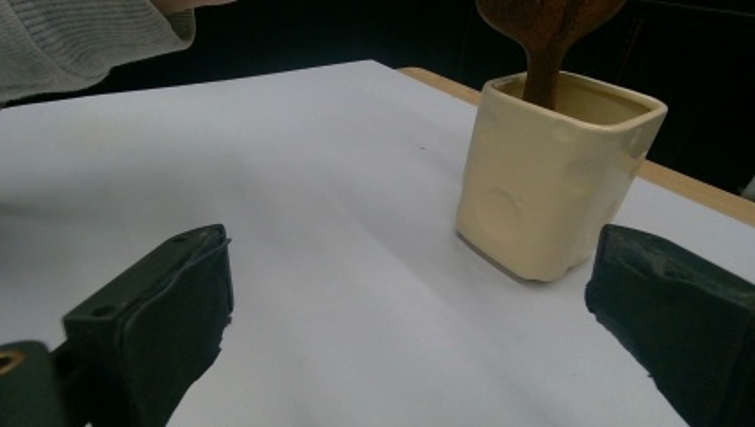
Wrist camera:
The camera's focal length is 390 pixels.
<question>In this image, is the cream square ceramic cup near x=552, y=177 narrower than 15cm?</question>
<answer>Yes.</answer>
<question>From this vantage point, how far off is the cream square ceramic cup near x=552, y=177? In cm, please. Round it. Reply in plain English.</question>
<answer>Relative to the camera, the cream square ceramic cup near x=552, y=177 sits at a depth of 20cm.</answer>
